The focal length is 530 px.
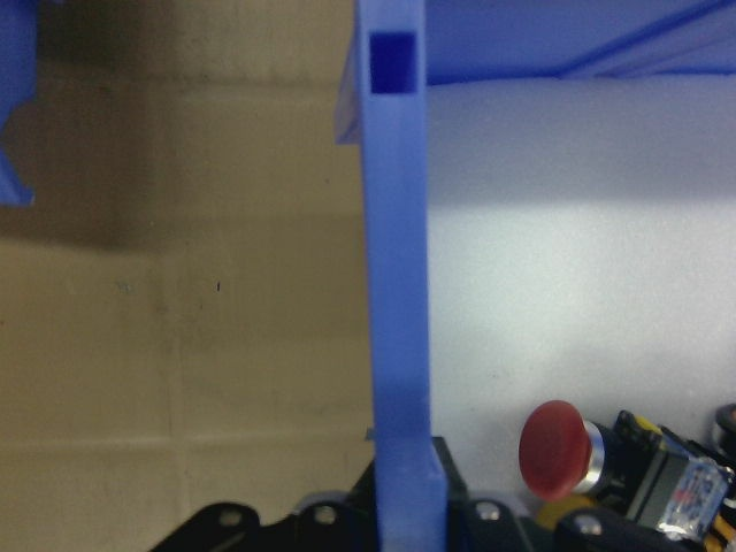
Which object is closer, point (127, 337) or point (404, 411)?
point (404, 411)

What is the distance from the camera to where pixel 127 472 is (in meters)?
0.379

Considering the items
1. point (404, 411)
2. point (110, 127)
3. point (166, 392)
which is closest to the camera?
point (404, 411)

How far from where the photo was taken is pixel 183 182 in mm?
347

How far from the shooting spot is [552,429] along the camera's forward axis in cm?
39.5

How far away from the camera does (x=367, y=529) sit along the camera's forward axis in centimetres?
10.9

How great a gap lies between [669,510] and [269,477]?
274mm

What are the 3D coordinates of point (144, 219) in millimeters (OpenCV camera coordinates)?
(-150, -37, 348)

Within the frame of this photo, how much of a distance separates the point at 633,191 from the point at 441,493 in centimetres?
34.6

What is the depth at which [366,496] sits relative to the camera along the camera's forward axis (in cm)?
12.1

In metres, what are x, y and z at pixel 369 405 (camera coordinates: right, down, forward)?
(-0.002, 0.096, 0.393)

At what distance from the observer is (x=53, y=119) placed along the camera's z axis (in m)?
0.330

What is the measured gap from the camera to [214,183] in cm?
35.0

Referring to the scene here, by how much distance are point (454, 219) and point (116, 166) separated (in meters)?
0.227

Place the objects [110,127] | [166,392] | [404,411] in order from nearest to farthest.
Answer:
[404,411], [110,127], [166,392]

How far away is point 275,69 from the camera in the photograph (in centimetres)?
34.2

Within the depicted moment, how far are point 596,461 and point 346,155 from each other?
273 mm

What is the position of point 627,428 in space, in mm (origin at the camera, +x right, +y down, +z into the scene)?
(186, 112, 387)

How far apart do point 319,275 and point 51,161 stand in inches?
7.24

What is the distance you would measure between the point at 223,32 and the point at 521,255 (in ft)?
0.822

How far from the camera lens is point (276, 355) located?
0.377m

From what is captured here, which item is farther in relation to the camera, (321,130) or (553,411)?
(553,411)

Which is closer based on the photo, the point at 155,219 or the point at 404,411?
the point at 404,411
